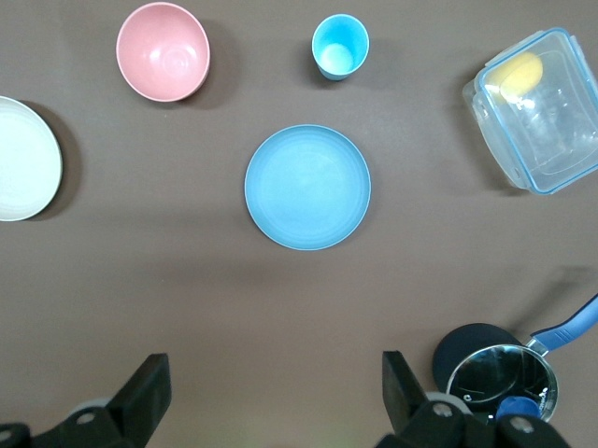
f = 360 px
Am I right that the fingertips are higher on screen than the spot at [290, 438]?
Yes.
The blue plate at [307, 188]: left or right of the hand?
Right.
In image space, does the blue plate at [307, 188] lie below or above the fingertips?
In the image, the blue plate at [307, 188] is above the fingertips.
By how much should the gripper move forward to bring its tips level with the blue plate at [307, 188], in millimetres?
Still 432 mm.
